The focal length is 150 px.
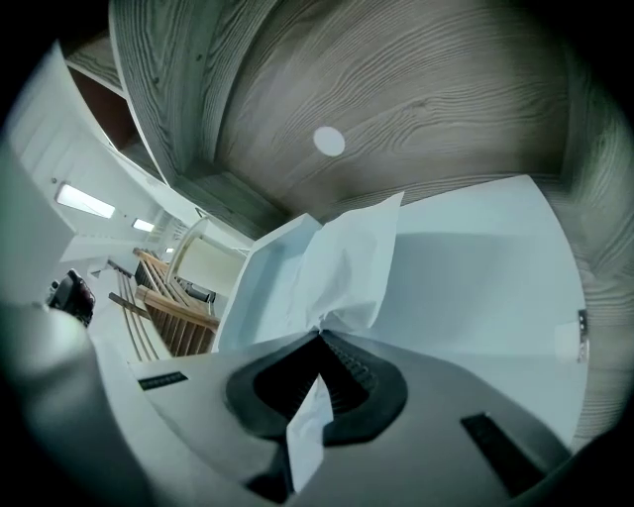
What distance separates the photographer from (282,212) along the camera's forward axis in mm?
469

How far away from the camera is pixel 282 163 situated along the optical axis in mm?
269

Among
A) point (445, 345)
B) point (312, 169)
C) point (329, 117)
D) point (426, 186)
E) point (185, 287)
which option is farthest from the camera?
point (185, 287)

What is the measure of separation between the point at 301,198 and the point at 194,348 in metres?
3.048

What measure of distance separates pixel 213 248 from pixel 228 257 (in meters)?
0.125

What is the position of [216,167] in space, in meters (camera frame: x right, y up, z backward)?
(-0.285, 0.248, -0.335)

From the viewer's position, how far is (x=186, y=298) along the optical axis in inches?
87.22

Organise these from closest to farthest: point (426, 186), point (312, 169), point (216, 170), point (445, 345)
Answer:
1. point (445, 345)
2. point (426, 186)
3. point (312, 169)
4. point (216, 170)

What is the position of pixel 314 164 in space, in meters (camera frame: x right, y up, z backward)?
(-0.006, 0.164, -0.244)

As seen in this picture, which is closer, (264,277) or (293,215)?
(264,277)

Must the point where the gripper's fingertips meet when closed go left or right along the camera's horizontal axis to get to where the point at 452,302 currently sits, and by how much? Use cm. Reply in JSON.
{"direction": "right", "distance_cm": 13.8}

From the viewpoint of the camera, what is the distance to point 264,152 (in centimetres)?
25.5

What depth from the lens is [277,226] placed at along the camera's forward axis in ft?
1.533

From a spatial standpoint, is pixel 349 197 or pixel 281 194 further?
pixel 281 194

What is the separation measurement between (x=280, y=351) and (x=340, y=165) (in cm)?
25.9

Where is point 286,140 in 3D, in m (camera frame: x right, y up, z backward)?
(-0.052, 0.194, -0.210)

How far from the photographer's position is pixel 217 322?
6.282 ft

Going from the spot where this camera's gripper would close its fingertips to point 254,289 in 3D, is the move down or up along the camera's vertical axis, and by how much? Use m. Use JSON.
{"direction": "down", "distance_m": 0.027}

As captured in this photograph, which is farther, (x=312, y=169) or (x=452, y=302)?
(x=312, y=169)

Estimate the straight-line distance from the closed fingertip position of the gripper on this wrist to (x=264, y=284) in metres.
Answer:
0.268

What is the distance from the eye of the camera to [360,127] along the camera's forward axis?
0.496 feet

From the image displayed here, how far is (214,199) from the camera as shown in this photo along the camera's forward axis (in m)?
0.350

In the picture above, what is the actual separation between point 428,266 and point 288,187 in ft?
1.076

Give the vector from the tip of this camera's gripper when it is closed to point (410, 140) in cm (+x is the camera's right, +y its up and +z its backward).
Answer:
(12.0, 19.5, -3.1)

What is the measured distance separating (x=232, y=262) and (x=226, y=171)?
2.478ft

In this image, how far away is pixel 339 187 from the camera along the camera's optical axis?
0.274m

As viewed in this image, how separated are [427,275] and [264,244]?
0.294 meters
